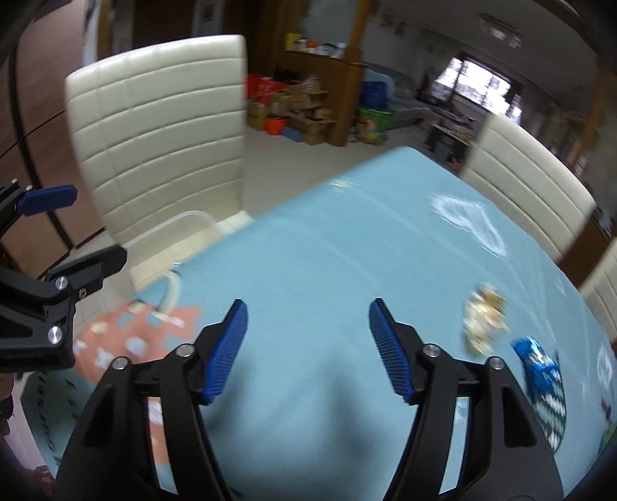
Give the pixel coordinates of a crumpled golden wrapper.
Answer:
(483, 324)

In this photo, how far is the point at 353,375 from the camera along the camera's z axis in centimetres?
15.9

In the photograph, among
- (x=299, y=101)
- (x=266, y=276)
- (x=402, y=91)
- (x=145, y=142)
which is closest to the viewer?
(x=266, y=276)

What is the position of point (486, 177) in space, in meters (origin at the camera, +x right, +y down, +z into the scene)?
(0.465, -0.182, 0.473)

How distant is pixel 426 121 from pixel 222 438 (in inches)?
187.53

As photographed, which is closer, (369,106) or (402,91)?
(369,106)

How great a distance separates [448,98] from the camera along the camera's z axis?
153.75 inches

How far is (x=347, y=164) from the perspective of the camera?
195.7cm

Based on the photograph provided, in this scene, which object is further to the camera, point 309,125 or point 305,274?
point 309,125

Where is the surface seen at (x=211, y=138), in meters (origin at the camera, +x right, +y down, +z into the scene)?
(-0.218, -0.248, 0.470)

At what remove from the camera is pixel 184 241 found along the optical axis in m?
0.59

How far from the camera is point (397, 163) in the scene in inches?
16.31

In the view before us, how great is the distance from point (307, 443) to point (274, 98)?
2.38 metres

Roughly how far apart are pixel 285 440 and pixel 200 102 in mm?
554

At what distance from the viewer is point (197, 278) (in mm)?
192

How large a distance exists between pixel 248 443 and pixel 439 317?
0.661ft

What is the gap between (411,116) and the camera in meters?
3.08

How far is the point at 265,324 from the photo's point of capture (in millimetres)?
177

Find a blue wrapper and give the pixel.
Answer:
(537, 362)
